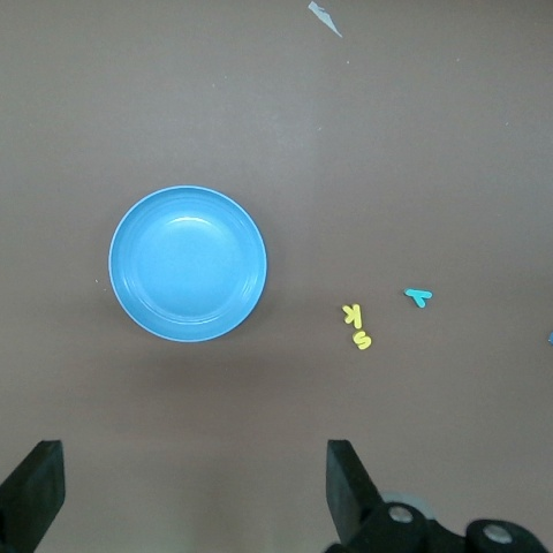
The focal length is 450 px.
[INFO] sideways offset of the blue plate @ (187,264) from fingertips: 3.9 cm to the left
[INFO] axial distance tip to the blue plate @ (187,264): 42.3 cm
